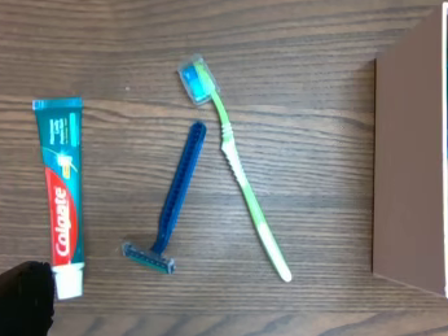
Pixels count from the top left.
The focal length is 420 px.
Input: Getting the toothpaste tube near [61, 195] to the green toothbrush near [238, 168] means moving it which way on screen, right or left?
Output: right
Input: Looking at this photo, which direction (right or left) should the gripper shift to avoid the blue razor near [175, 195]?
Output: right
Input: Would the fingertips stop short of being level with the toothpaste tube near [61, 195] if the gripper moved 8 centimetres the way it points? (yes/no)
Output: yes
